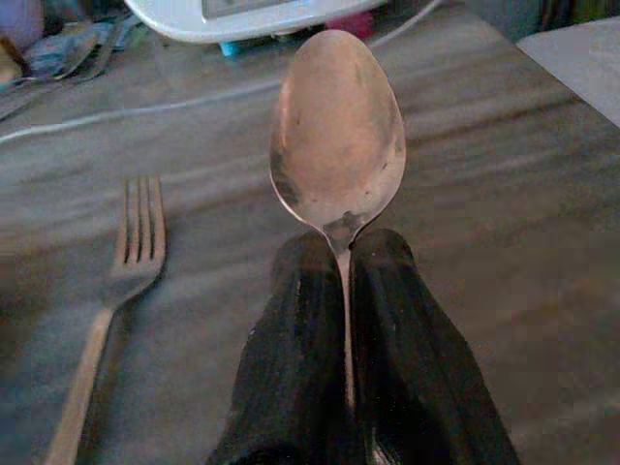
How much distance lies between the surface at x=456, y=371 and the surface at x=492, y=272, point to point?
[A] 7.8 centimetres [B] 3.9 centimetres
Answer:
[A]
How much distance lies between the surface at x=105, y=359 and the metal spoon at x=336, y=134, point to point?
[A] 10.4 centimetres [B] 6.3 centimetres
Answer:
[A]
How much distance lies between the surface at x=464, y=375 and the surface at x=217, y=87, point to point?
[A] 78.4 centimetres [B] 24.9 centimetres [C] 44.2 centimetres [D] 139.2 centimetres
Answer:
[B]
How much distance lies between the surface at x=243, y=16 and the surface at x=614, y=162, point to point?
[A] 24.2 centimetres [B] 13.7 centimetres
Answer:
[A]
What's the camera depth reading for the metal spoon at x=336, y=134?
[A] 6.2 centimetres [B] 11.8 centimetres
Answer:
[B]
